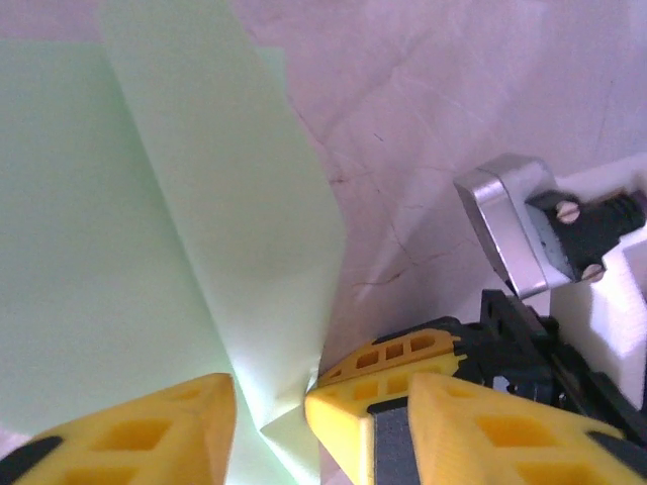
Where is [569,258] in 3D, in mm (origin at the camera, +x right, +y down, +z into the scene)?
(71, 4, 112)

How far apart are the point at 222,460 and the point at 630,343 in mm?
116

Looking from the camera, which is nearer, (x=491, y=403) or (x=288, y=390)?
(x=491, y=403)

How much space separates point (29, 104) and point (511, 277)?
0.143 metres

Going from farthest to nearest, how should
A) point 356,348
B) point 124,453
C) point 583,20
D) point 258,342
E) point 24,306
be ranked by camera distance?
point 583,20 > point 356,348 > point 258,342 > point 24,306 > point 124,453

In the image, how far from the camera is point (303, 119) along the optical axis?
0.137 meters

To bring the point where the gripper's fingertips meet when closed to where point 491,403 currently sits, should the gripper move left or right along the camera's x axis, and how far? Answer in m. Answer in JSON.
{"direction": "right", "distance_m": 0.032}

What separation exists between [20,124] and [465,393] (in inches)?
4.78

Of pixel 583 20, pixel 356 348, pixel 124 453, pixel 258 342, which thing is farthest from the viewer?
pixel 583 20

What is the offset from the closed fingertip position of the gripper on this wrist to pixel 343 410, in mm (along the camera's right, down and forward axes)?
(8, 24, 47)

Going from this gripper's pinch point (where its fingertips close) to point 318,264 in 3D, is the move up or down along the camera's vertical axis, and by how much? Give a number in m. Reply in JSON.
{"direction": "up", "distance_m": 0.027}

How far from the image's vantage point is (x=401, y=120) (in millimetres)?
158

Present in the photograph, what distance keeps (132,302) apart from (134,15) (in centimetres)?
8.2

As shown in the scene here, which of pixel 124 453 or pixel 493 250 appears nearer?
pixel 124 453

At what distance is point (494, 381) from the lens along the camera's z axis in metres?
0.125

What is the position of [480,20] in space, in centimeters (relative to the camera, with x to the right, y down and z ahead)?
(6.9, -9.4, 16.6)

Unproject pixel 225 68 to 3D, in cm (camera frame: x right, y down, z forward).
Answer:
(-2.8, -5.3, 12.0)

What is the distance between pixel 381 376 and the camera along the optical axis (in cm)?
15.1

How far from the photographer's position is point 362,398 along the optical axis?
0.477ft

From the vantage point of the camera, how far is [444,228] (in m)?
0.186

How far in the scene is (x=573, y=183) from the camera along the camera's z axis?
0.368 ft

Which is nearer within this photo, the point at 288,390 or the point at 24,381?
the point at 24,381

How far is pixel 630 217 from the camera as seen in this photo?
0.105m

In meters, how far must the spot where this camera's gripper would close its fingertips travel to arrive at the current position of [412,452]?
0.060

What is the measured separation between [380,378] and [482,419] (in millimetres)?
82

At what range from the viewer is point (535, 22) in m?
0.183

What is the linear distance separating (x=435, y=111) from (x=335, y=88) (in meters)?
0.050
